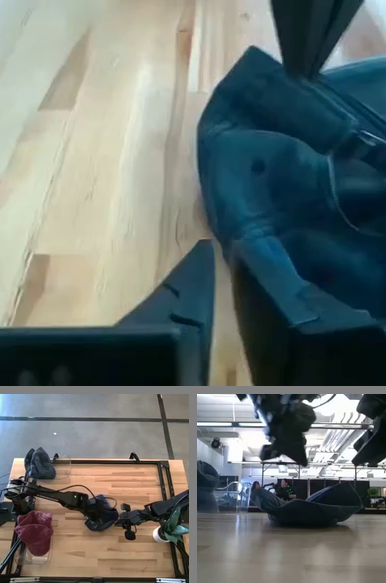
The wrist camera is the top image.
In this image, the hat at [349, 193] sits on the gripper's right.
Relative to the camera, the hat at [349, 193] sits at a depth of 20.3 cm.
